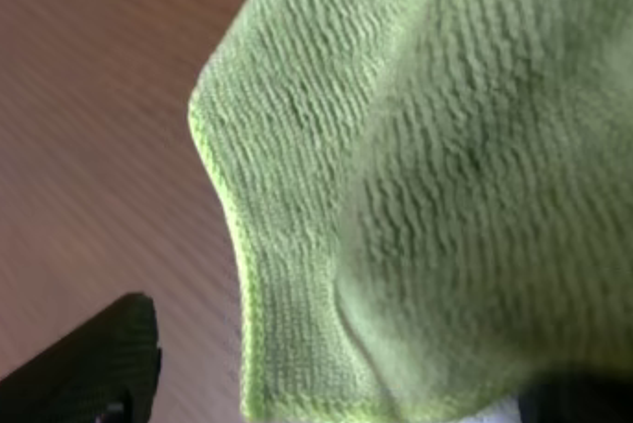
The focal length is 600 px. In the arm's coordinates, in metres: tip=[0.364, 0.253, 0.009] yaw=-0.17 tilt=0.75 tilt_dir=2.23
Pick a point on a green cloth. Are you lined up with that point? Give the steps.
Green cloth: pixel (560, 108)
Spot straight below the gripper: (393, 316)
Error right in the image ~ 0.030 m
Error up in the image ~ 0.038 m
Image right, in the arm's axes = (cos(yaw), sin(yaw)) = (cos(-0.17), sin(-0.17)) = (0.986, -0.169)
Image up, in the arm's axes = (-sin(yaw), cos(yaw)) = (0.169, 0.986)
Move = error right * image right + error up * image up = 0.030 * (0.986, -0.169) + 0.038 * (0.169, 0.986) = (0.036, 0.032) m
New position = tip + move = (0.364, 0.253) + (0.036, 0.032) = (0.400, 0.285) m
Distance to move = sqrt(0.036**2 + 0.032**2) = 0.048 m
Lined up (within 0.02 m)? 0.048 >= 0.02, so no
